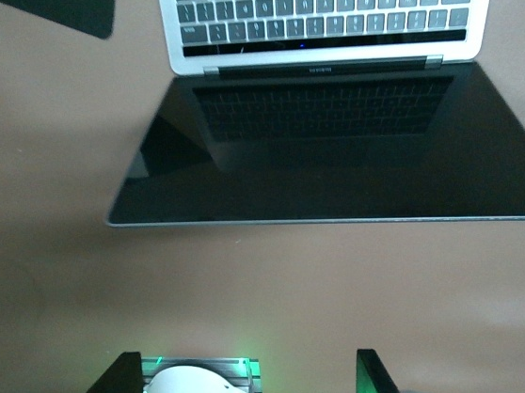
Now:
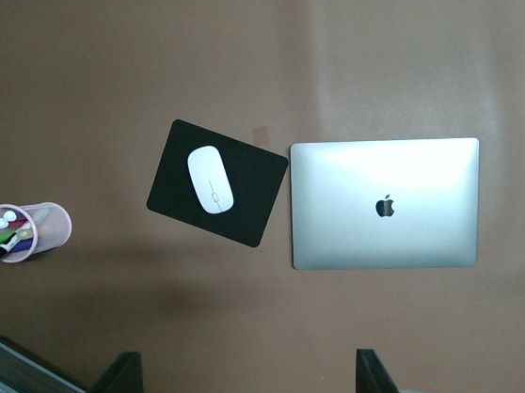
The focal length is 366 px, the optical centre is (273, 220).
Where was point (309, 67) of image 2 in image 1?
out of view
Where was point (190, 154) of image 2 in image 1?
out of view
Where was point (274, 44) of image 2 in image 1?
out of view
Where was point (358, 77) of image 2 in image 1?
out of view
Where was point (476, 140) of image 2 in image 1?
out of view
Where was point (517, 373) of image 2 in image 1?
[515, 228]
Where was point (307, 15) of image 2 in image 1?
out of view
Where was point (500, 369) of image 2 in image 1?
[490, 222]
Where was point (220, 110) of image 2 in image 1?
out of view
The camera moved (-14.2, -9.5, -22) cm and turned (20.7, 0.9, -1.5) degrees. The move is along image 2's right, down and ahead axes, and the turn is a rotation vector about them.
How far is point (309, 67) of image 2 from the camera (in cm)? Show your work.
Match in image 1: out of view, so can't triangulate
Depth by eye ~ 58.9 cm
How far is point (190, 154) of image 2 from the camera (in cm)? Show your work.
Match in image 1: out of view, so can't triangulate
Depth by eye ~ 61.6 cm
